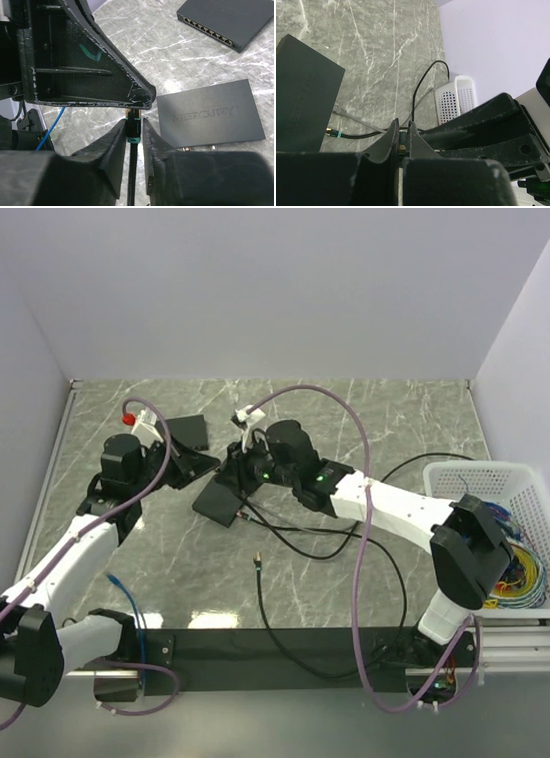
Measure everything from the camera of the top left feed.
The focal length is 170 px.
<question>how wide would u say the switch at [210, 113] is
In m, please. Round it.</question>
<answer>About 0.10 metres</answer>
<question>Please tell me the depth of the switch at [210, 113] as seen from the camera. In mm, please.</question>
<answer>About 283 millimetres</answer>
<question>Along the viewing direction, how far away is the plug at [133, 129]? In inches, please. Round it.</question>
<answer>About 5 inches</answer>
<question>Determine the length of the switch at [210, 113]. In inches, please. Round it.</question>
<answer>About 6 inches</answer>
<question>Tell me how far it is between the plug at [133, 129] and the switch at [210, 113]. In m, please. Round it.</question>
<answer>About 0.19 metres</answer>
